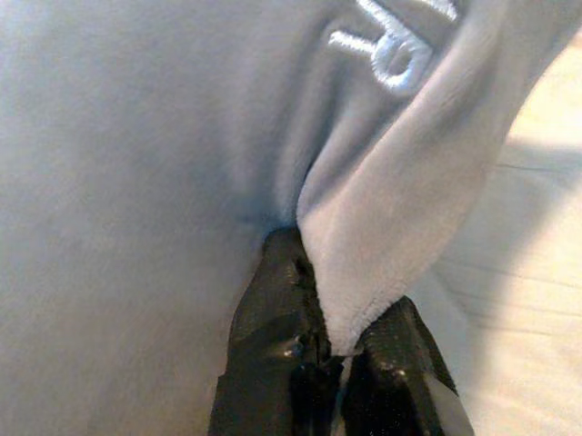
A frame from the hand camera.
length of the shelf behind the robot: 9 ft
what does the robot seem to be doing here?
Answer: it seems to be gripping and handling a piece of soft fabric.
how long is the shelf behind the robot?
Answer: the shelf behind the robot is 9 ft long.
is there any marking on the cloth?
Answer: yes, there's some pale embroidered lettering near the top, partly cut off.
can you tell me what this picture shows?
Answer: a close-up of a dark gripper pinching a fold of soft greyish fabric with pale embroidery, with a light surface off to the right.
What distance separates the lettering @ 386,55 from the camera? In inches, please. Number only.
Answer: 3.0
